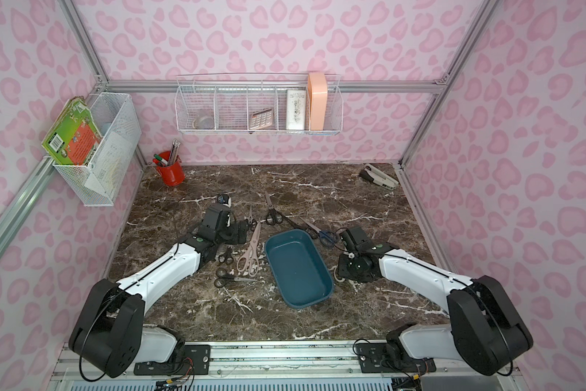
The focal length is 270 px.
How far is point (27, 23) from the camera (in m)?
0.669
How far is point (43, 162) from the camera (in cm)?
69.3
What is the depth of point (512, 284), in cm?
75.5
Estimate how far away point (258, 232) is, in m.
1.002
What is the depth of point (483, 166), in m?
0.850
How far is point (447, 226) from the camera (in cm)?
101.2
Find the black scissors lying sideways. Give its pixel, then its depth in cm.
(220, 281), 89.1 cm
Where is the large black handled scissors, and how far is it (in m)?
(273, 217), 1.047 m
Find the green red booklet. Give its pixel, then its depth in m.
(73, 138), 0.736 m
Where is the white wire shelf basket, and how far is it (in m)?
(277, 103), 0.904 m
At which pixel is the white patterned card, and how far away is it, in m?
(296, 101), 0.935 m
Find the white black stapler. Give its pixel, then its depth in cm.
(378, 177), 115.0 cm
